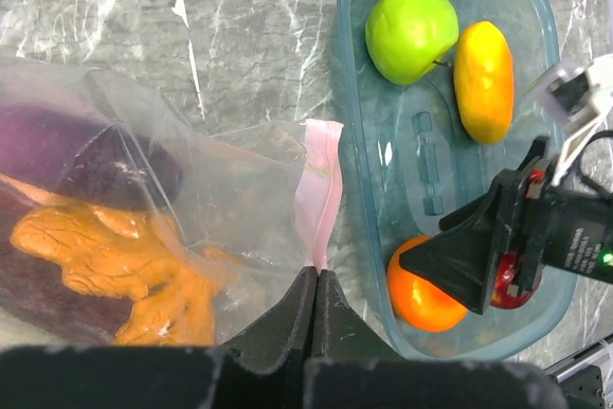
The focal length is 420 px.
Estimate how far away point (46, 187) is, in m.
0.249
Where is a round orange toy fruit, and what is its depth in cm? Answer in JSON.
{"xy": [421, 305], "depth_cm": 35.1}
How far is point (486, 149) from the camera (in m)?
0.468
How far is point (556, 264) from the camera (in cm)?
27.0
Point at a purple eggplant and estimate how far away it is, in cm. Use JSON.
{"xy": [86, 158], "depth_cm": 26.6}
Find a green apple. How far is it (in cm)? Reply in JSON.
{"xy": [413, 24], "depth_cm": 33.2}
